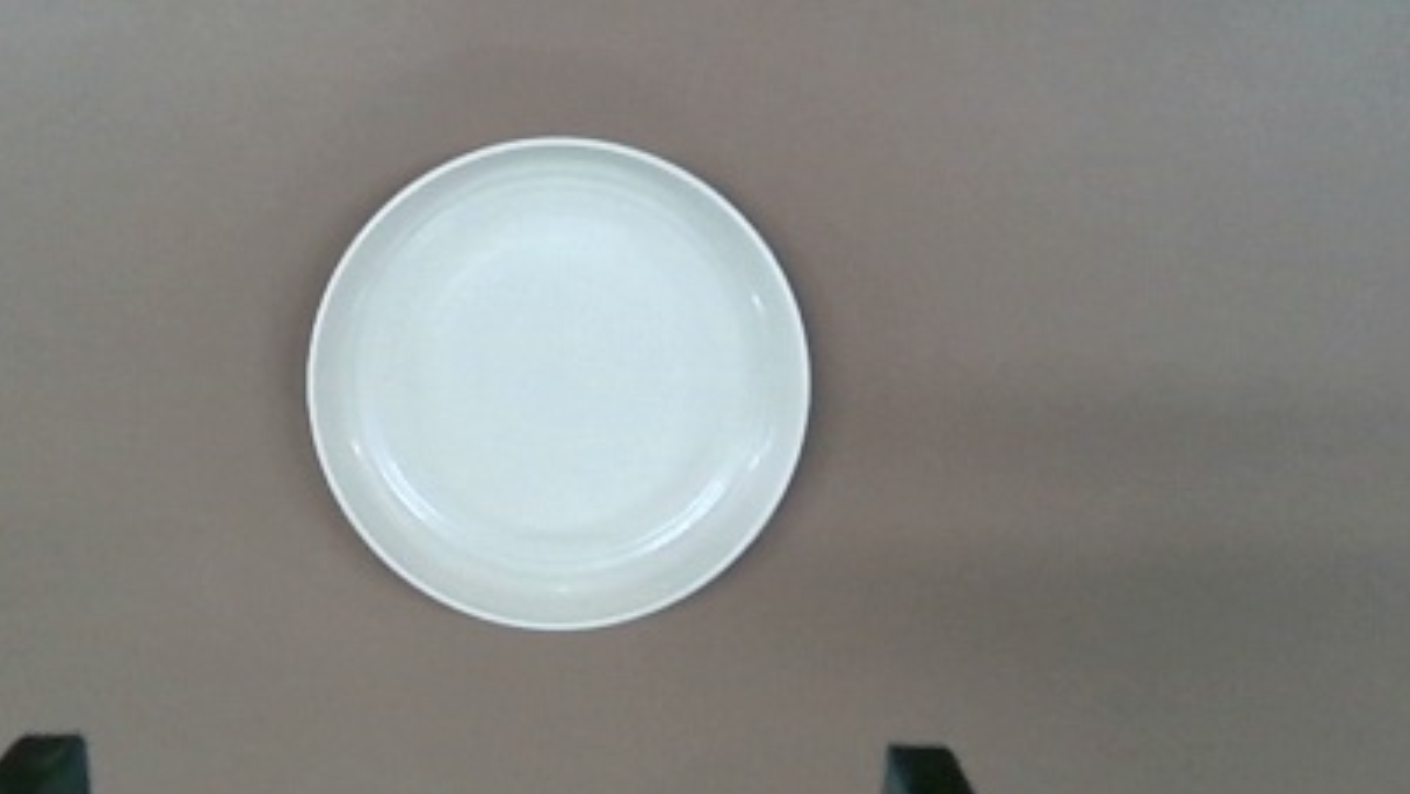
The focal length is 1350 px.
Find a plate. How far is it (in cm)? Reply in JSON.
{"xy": [558, 356], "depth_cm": 54.9}
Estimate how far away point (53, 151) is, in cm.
54.7
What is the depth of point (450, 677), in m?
0.57
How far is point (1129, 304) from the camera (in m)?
0.55
